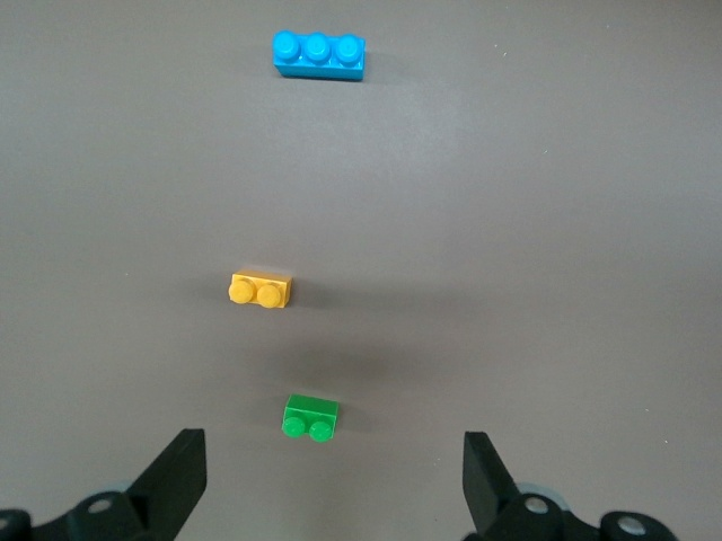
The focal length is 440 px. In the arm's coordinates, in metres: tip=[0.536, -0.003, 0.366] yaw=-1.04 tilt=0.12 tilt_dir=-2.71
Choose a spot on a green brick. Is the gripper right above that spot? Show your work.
Green brick: at (310, 416)
Going straight down, the gripper lands at: (359, 264)
Offset right in the picture ≈ -0.061 m
Offset up in the picture ≈ -0.177 m
Picture right, in the arm's axes = (cos(yaw), sin(yaw)) = (cos(-1.04), sin(-1.04)) = (0.506, -0.862)
Picture up, in the arm's axes = (-sin(yaw), cos(yaw)) = (0.862, 0.506)
Move = offset right · picture right + offset up · picture up = -0.061 · (0.506, -0.862) + (-0.177) · (0.862, 0.506) = (-0.183, -0.037) m
Target = tip + move = (0.536, -0.003) + (-0.183, -0.037) = (0.353, -0.040) m
Distance to move = √((-0.183)² + (-0.037)²) = 0.187 m
Lined up (within 0.02 m)? 0.187 ≥ 0.02, so no
